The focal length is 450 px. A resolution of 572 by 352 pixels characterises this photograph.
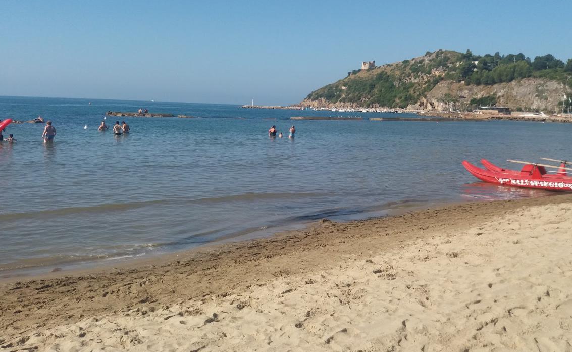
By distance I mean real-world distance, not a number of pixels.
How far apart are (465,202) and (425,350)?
10778 mm

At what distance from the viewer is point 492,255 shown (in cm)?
686

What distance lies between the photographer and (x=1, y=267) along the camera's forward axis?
7.68 m

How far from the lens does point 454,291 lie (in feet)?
18.0

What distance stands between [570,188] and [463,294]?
12825 millimetres

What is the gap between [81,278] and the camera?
7221mm

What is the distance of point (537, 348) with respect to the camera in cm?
417

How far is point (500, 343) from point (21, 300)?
5.92 metres

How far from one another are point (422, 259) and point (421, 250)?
67 cm

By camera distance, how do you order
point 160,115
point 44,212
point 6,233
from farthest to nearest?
point 160,115 → point 44,212 → point 6,233

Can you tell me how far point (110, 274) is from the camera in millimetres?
7384

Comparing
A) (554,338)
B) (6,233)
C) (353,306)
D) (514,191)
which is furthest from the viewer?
(514,191)

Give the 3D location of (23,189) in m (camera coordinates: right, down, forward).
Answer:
(-8.03, 0.41, 14.10)

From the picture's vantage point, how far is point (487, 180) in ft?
58.1

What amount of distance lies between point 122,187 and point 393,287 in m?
11.3

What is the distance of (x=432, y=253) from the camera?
286 inches

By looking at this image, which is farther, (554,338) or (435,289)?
(435,289)

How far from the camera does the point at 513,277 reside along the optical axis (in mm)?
5827

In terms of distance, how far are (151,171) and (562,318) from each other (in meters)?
16.5

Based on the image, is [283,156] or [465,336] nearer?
[465,336]

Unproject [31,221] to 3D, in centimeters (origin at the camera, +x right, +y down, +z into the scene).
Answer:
(-580, 103, 1053)

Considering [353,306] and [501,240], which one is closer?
[353,306]

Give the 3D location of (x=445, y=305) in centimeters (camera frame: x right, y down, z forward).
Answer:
(180, 146, 512)
